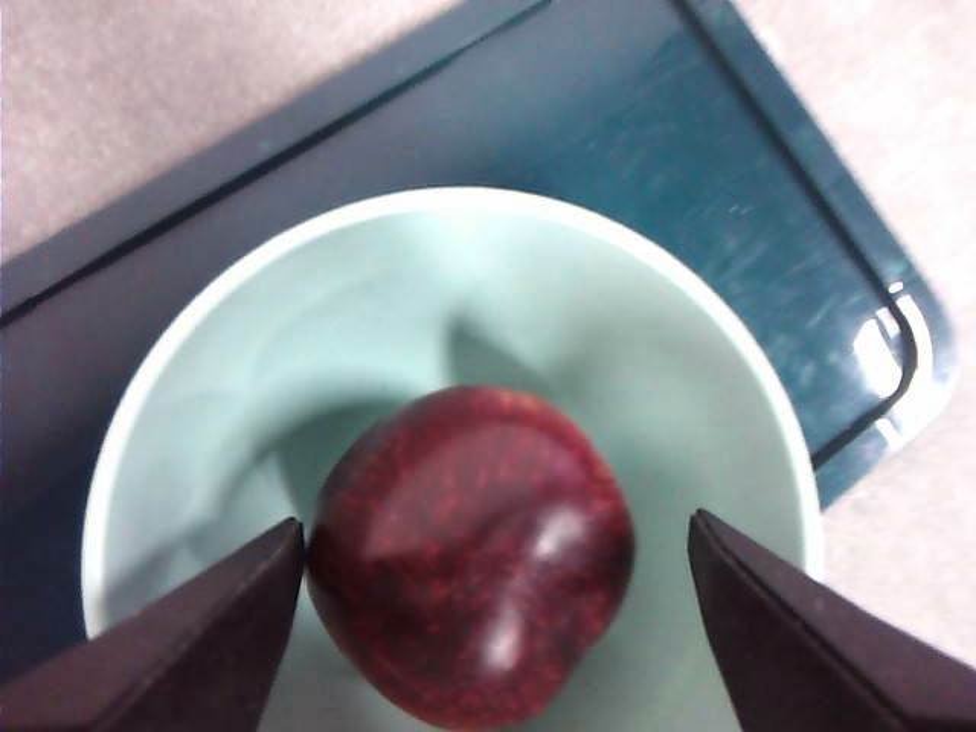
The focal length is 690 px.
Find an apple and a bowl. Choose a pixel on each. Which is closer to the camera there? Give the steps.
Apple: at (473, 545), depth ≈ 11.1 cm
Bowl: at (401, 296), depth ≈ 14.8 cm
Comparison: 11.1 < 14.8
Answer: apple
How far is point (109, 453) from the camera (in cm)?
10.8
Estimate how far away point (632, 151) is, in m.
0.19
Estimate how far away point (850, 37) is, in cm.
20.9
